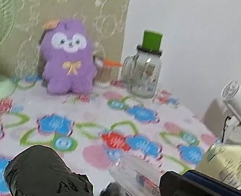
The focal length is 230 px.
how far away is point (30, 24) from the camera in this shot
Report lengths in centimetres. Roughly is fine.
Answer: ~60 centimetres
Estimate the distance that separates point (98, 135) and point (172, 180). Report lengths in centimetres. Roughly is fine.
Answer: ~31 centimetres
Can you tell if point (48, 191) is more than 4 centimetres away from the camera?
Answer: yes
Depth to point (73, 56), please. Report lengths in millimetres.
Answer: ~563 millimetres
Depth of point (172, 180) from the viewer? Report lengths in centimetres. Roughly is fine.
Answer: ~13 centimetres
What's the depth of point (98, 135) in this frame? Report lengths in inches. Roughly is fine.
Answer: ~17 inches
